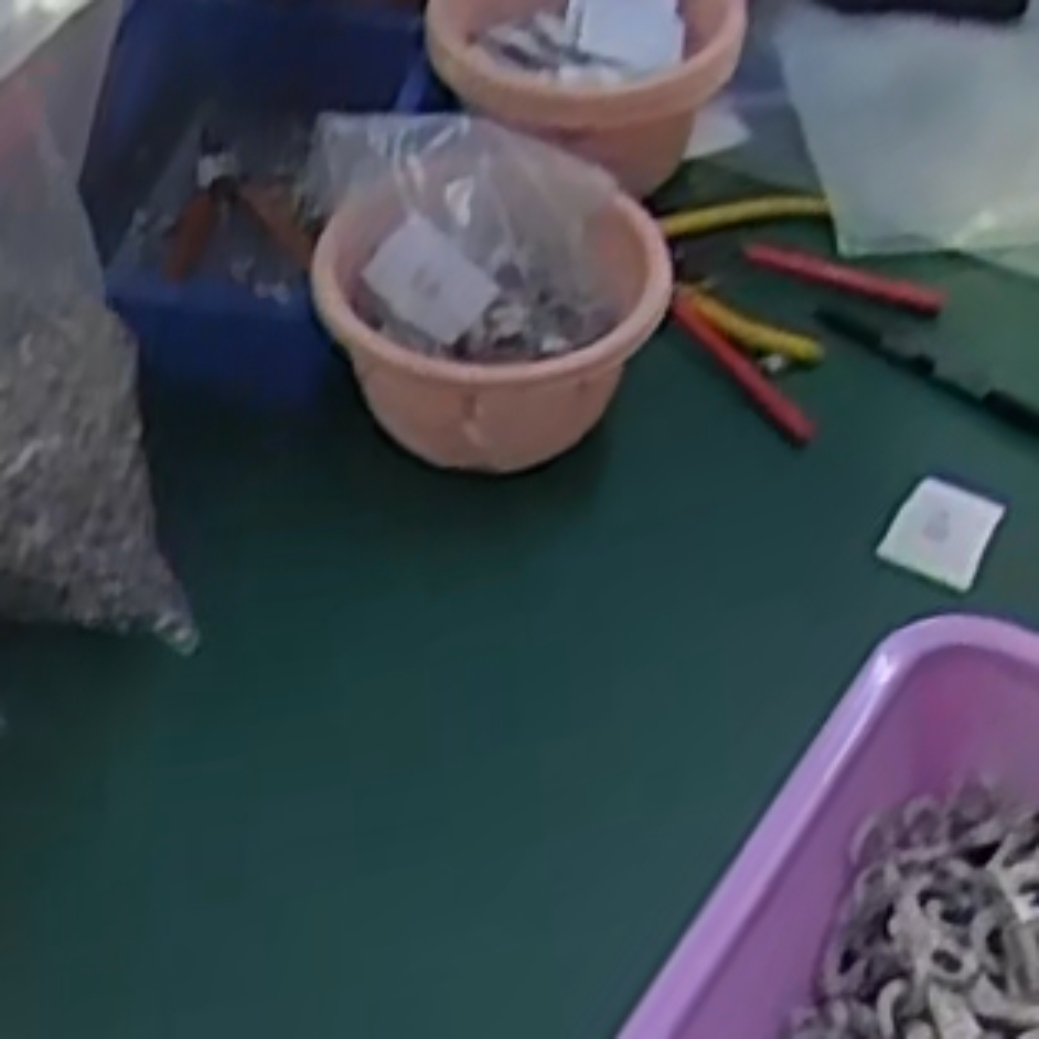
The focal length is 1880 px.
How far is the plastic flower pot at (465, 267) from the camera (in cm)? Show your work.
Opposite edges: (311, 294), (671, 294)
Real size ≈ 16.3 cm
Apparent size = 671 - 311 = 360 px
Distance = focal length · real size / apparent size = 1880 · 16.3 / 360 = 85.1 cm
